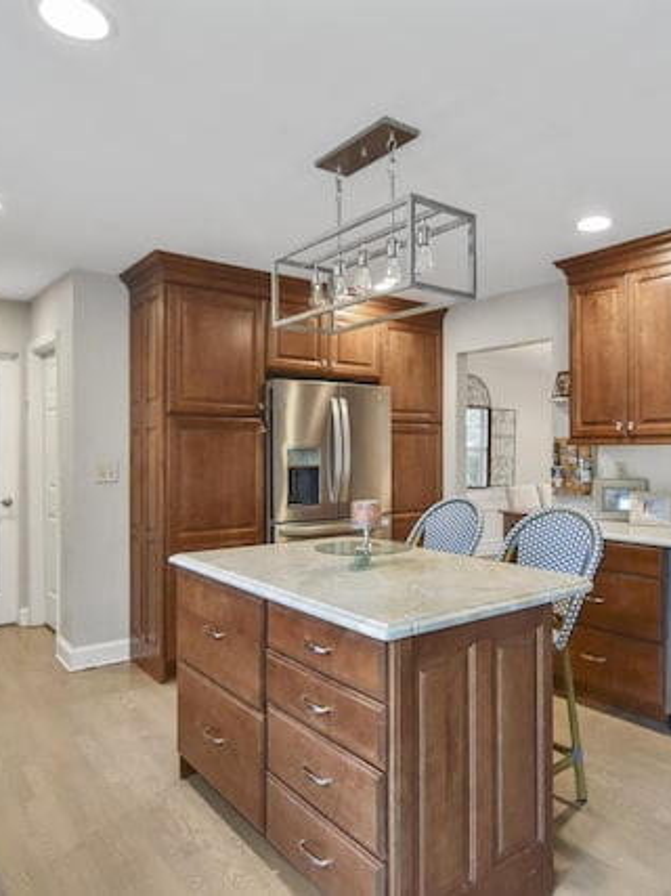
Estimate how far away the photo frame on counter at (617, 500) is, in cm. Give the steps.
Edge pixels: (591, 491), (649, 491)
Actual size ~ 32.2 cm
Apparent size = 649 - 591 = 58 px
Focal length ~ 670 px
Distance from the camera = focal length * actual size / apparent size = 670 * 32.2 / 58 = 372.0 cm
